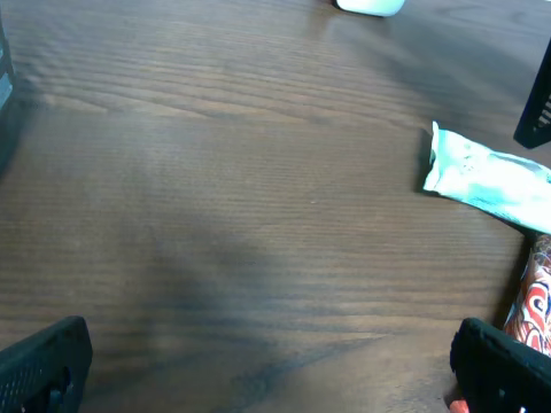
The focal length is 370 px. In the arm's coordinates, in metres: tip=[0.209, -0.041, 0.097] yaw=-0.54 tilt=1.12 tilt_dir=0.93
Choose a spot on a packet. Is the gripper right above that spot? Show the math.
Packet: pixel (491, 179)
Spot straight below the gripper: (221, 410)
Error right in the image ≈ 0.203 m
Error up in the image ≈ 0.169 m
Image right, in the arm's axes = (cos(yaw), sin(yaw)) = (cos(-0.54), sin(-0.54)) = (0.858, -0.514)
Image up, in the arm's axes = (-sin(yaw), cos(yaw)) = (0.514, 0.858)
Move = error right × image right + error up × image up = 0.203 × (0.858, -0.514) + 0.169 × (0.514, 0.858) = (0.261, 0.041) m
New position = tip + move = (0.209, -0.041) + (0.261, 0.041) = (0.470, 0.000) m
Distance to move = √(0.261² + 0.041²) = 0.264 m
Lined up (within 0.02 m)? 0.264 ≥ 0.02, so no
